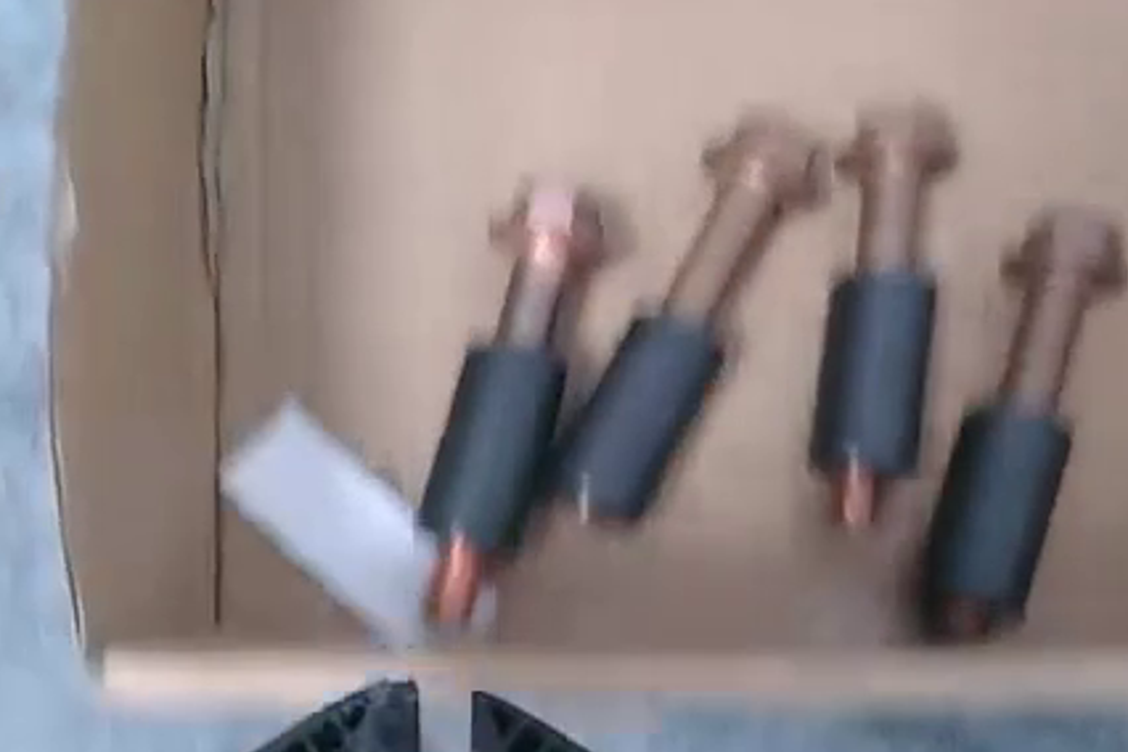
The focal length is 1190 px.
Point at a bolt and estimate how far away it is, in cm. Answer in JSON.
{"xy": [766, 165], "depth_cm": 21.2}
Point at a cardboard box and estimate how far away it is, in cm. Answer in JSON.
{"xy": [319, 78], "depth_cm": 21.8}
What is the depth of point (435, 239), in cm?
21.5
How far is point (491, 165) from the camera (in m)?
0.217
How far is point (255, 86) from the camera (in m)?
0.216
